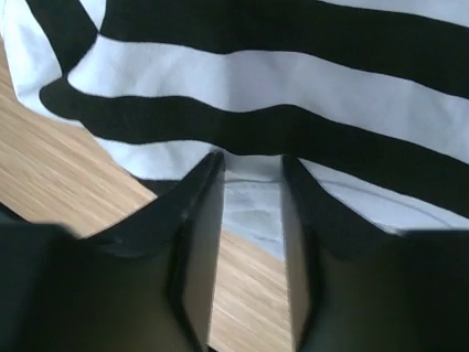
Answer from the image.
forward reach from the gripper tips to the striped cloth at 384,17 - 1.2 inches.
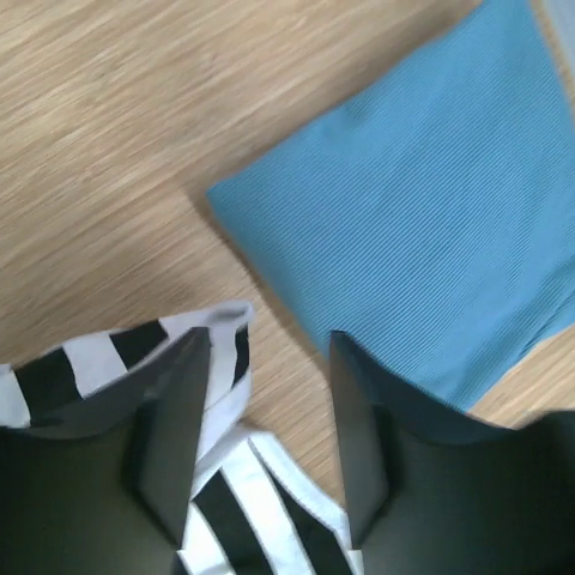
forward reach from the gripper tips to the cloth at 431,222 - 3.0 inches.
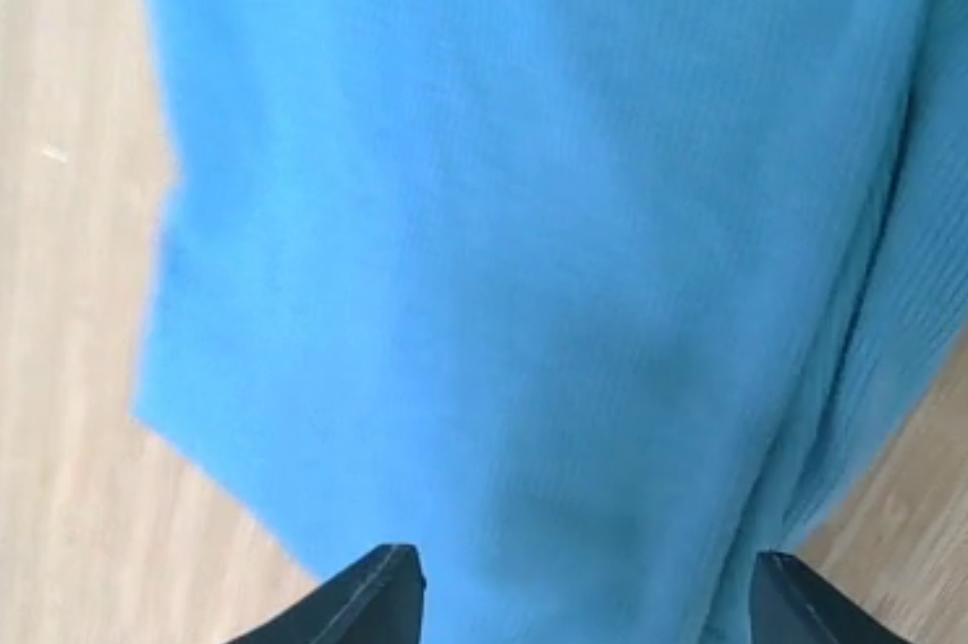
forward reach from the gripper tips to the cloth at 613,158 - 2.4 inches.
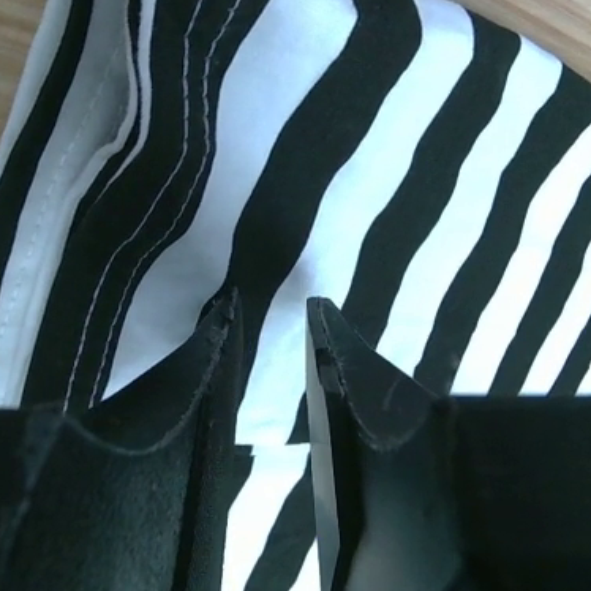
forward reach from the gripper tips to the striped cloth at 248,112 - 0.9 inches.
